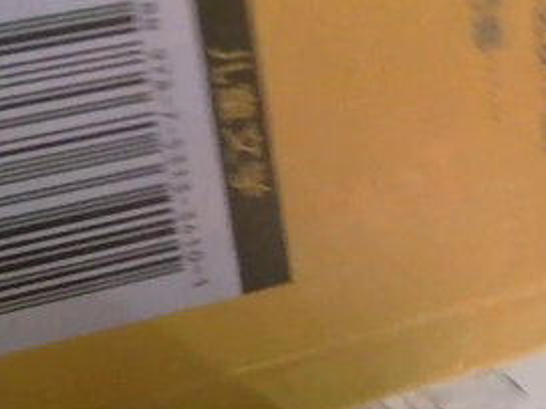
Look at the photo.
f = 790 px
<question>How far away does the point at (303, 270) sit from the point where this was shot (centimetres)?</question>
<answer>Roughly 7.8 cm</answer>
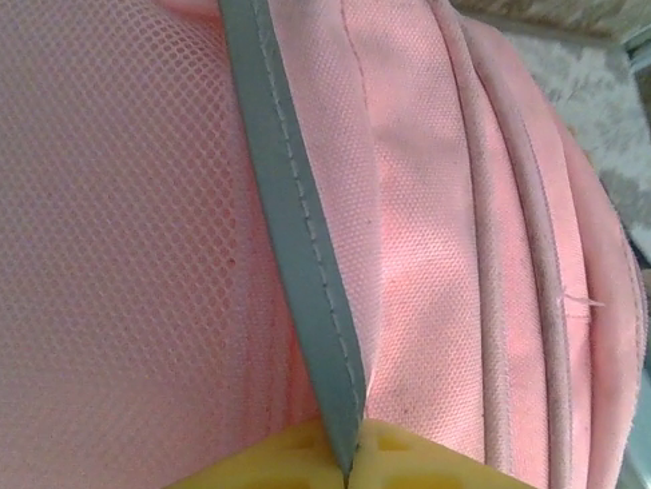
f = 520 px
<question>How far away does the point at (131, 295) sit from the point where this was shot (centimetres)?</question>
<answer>Roughly 10.3 cm</answer>
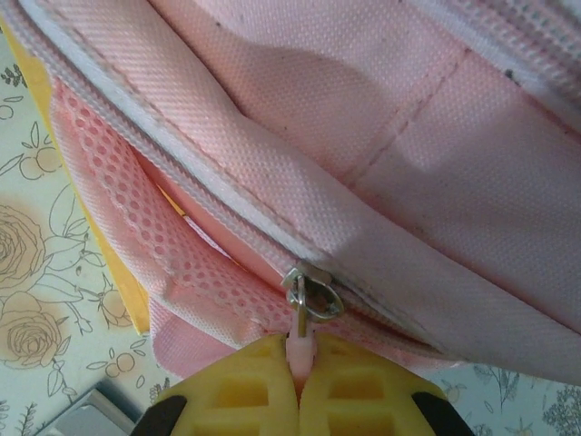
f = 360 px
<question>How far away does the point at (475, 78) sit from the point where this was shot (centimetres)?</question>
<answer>Roughly 8.6 cm</answer>
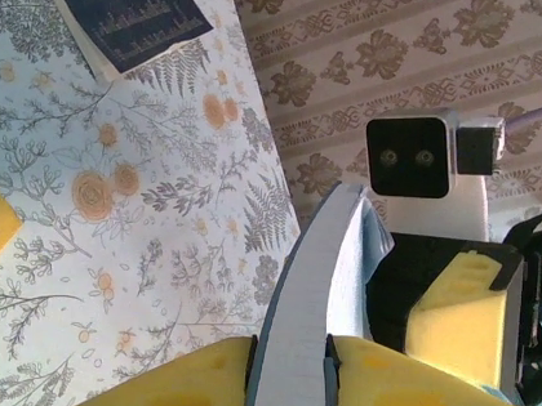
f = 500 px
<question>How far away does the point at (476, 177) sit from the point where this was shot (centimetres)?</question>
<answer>Roughly 23.4 cm</answer>
